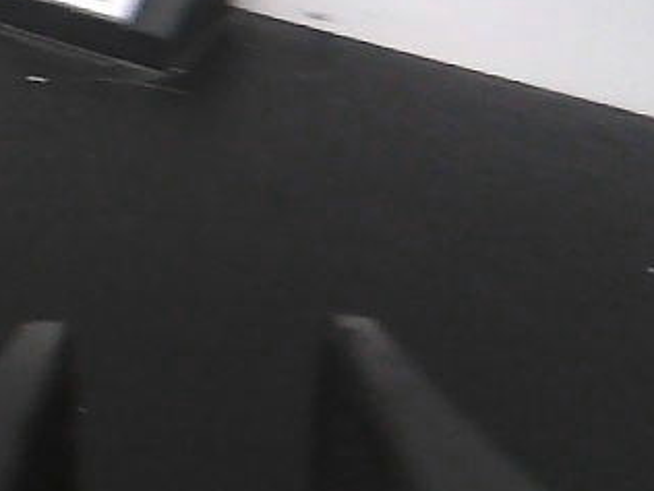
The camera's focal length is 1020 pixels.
Input: Quick one: depth of the surface at [205, 137]? (in m)
Output: 0.553 meters
Input: Quick one: depth of the surface at [162, 402]? (in m)
Output: 0.423 meters
Input: Quick one: depth of the surface at [423, 355]? (in m)
Output: 0.459 meters
Input: Quick one: depth of the surface at [263, 380]? (in m)
Output: 0.438 meters
Input: Quick one: depth of the surface at [172, 187]? (in m)
Output: 0.521 meters
Input: Quick one: depth of the surface at [77, 117]? (in m)
Output: 0.554 meters
